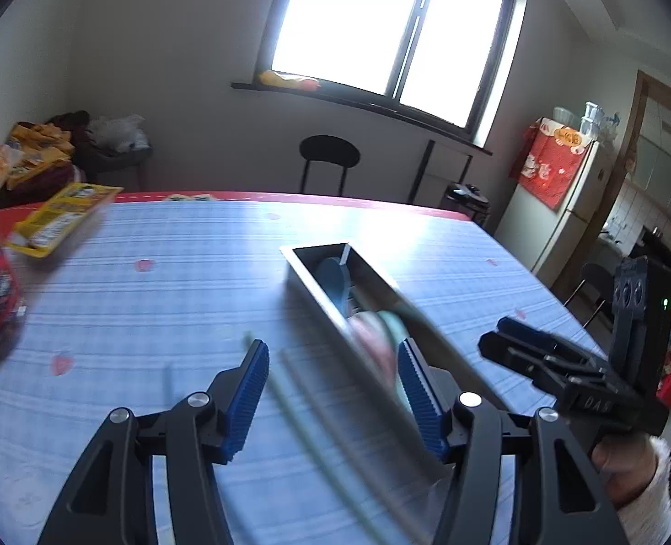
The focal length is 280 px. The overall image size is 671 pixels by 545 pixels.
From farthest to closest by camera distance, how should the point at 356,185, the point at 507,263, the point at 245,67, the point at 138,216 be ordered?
the point at 356,185, the point at 245,67, the point at 507,263, the point at 138,216

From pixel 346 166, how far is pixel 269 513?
3.728 feet

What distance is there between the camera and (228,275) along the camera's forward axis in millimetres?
310

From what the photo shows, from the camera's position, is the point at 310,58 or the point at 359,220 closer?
the point at 359,220

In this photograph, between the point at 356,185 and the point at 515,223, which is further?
the point at 515,223

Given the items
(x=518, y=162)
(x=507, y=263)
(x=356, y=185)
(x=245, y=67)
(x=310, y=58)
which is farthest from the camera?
(x=518, y=162)

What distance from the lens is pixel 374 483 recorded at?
165 mm

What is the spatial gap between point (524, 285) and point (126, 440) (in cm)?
63.2

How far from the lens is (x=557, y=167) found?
1.273m

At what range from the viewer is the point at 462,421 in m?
0.068

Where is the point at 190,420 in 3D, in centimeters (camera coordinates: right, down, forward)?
(-3.9, 4.0, 6.2)

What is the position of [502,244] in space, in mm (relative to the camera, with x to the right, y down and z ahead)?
(1183, -203, 1745)

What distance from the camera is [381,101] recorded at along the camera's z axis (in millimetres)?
1237

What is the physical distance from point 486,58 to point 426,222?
5.296 ft

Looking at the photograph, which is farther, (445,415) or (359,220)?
(359,220)

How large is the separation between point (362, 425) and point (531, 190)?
1922mm

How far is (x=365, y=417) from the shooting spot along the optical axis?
0.698 ft

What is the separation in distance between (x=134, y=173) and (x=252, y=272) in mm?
958

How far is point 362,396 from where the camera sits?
0.229m

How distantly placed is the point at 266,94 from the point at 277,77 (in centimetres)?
8.5

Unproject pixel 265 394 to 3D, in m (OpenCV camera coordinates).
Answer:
(-0.057, 0.099, 0.208)

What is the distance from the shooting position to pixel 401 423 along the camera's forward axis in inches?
7.27

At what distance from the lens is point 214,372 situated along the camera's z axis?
8.29 inches
